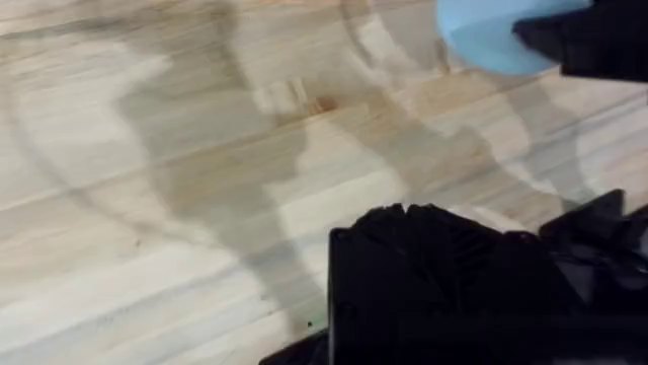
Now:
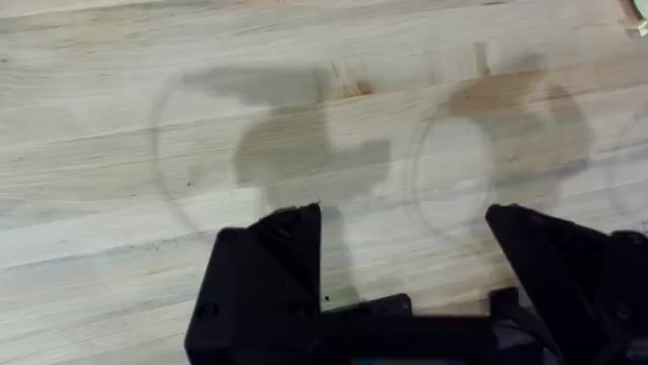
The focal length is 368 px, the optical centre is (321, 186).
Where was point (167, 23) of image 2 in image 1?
[71, 55]
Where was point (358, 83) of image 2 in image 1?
[320, 99]
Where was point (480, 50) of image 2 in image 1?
[440, 47]
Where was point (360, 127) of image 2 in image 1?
[327, 147]
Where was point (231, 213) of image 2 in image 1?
[194, 266]
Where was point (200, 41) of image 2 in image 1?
[122, 72]
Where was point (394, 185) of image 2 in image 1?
[366, 200]
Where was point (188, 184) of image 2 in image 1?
[137, 244]
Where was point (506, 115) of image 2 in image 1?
[468, 111]
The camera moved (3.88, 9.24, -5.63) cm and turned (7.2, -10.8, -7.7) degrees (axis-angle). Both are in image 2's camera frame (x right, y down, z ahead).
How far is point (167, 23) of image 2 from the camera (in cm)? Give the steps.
Match in image 1: (71, 55)
Lens distortion: small
Without the rotation = (71, 55) rotated by (-7.2, 10.8, 7.7) degrees = (182, 91)
Shift in y = 91 - 23 = 68 px
Pixels from centre = 91 - 186 = -95 px
Depth = (focal length × move down - pixels from centre × move ahead) / shift = (368 × 9.24 - (-95) × (-5.63)) / 68 = (3400.32 - 534.85) / 68 = 2865.47 / 68 = 42.1 cm
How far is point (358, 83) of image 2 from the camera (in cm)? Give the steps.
Match in image 1: (320, 99)
Lens distortion: small
Without the rotation = (320, 99) rotated by (-7.2, 10.8, 7.7) degrees = (398, 151)
Shift in y = 151 - 83 = 68 px
Pixels from centre = 151 - 186 = -35 px
Depth = (focal length × move down - pixels from centre × move ahead) / shift = (368 × 9.24 - (-35) × (-5.63)) / 68 = (3400.32 - 197.05) / 68 = 3203.27 / 68 = 47.1 cm
